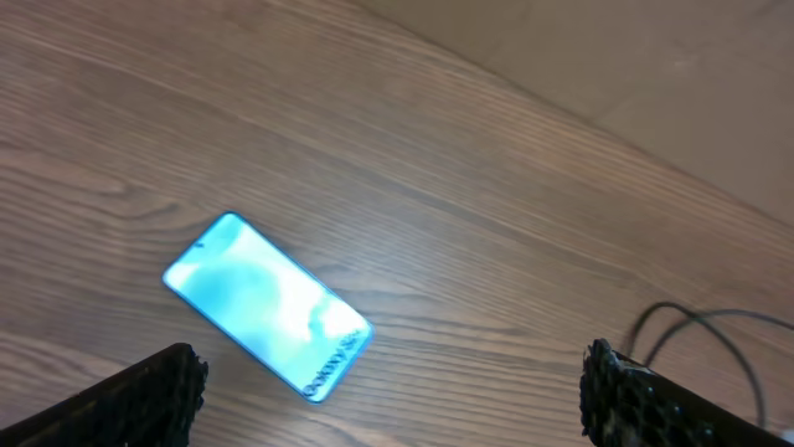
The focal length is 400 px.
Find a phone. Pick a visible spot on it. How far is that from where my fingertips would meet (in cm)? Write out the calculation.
Where the fingertips would meet: at (394, 367), depth: about 9.5 cm
Phone: at (232, 275), depth: about 31.5 cm
Forward = object depth - fingertip depth = 31.5 - 9.5 = 22.0 cm
Right of the fingertips: about -12.9 cm
Down from the fingertips: about 0.6 cm
Distance = sqrt(forward^2 + right^2 + down^2) = sqrt(22.0^2 + (-12.9)^2 + 0.6^2) = 25.5 cm
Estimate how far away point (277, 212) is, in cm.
34.3
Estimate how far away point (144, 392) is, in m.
0.07
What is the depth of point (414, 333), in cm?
35.7
